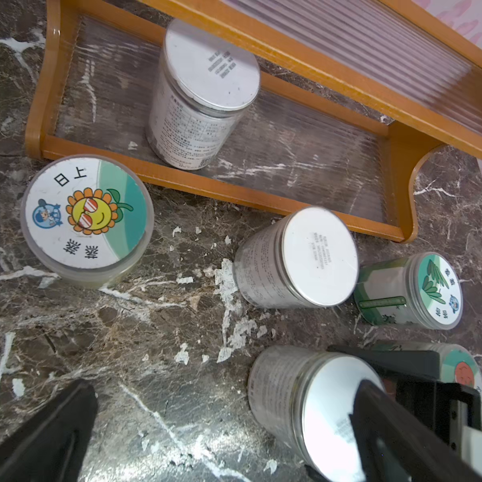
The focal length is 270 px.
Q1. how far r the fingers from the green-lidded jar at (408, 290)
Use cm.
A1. 29.8 cm, roughly.

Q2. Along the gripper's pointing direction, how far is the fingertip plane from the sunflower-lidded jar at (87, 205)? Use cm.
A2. Close to 11.2 cm.

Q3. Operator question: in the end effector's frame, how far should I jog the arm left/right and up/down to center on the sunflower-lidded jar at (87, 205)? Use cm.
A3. The gripper should go 9.2 cm left and 2.5 cm up.

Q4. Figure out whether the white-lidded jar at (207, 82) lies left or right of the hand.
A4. Left, as far as I can tell.

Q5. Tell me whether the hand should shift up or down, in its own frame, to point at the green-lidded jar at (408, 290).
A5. To aim directly at the green-lidded jar at (408, 290), the end effector must shift, in its own frame, down.

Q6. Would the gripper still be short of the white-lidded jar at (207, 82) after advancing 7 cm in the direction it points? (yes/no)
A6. Yes.

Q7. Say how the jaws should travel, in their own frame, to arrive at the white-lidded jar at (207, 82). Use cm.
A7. The TCP reaches the white-lidded jar at (207, 82) after a tool-frame translation of 1.1 cm left, 9.6 cm up and 17.4 cm forward.

